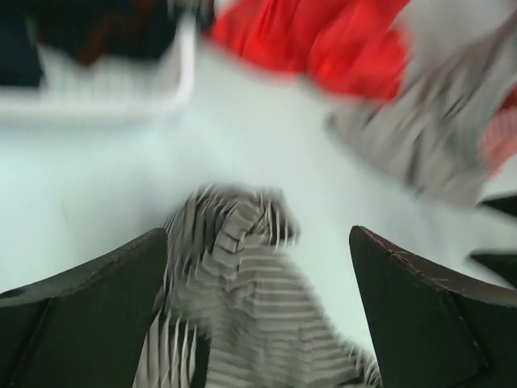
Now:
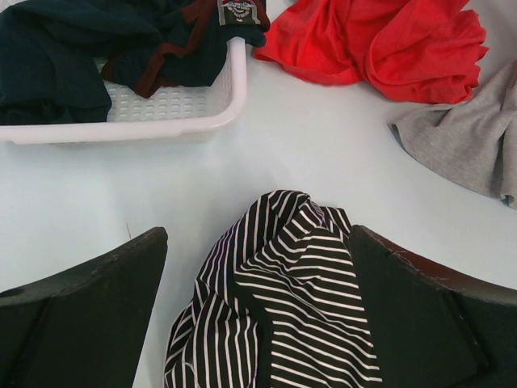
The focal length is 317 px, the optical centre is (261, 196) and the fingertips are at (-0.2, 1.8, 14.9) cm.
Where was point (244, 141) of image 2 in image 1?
[187, 128]
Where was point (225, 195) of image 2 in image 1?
[166, 182]
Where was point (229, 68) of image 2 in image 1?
[176, 50]
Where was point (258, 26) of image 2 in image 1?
[209, 8]
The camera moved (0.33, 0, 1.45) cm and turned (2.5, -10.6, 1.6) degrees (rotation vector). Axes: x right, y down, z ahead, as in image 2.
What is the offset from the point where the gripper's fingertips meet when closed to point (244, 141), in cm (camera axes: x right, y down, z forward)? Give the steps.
In image 1: (187, 128)
Lens distortion: small
Without the rotation = (187, 128) rotated by (-2.5, 10.6, -1.6) degrees = (246, 145)
Disparity in y = 145 - 141 = 4 px, too small to triangulate
Estimated depth ≈ 39.2 cm
Right of the camera = (x - centre x) * depth / focal length = (244 - 261) * 39.2 / 317 = -2.1 cm
Down from the camera = (y - centre y) * depth / focal length = (141 - 196) * 39.2 / 317 = -6.8 cm
Offset = (right, down, depth) - fingertips = (-2.1, -6.8, 39.2) - (-0.2, 1.8, 14.9) = (-1.9, -8.6, 24.3) cm
Between the fingers? no
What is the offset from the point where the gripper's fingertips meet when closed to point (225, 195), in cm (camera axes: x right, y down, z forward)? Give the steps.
In image 1: (166, 182)
Lens distortion: small
Without the rotation = (166, 182) rotated by (-2.5, 10.6, -1.6) degrees = (227, 198)
Disparity in y = 198 - 195 = 3 px, too small to triangulate
Estimated depth ≈ 37.0 cm
Right of the camera = (x - centre x) * depth / focal length = (225 - 261) * 37.0 / 317 = -4.2 cm
Down from the camera = (y - centre y) * depth / focal length = (195 - 196) * 37.0 / 317 = -0.1 cm
Offset = (right, down, depth) - fingertips = (-4.2, -0.1, 37.0) - (-0.2, 1.8, 14.9) = (-4.0, -1.9, 22.1) cm
Between the fingers? no
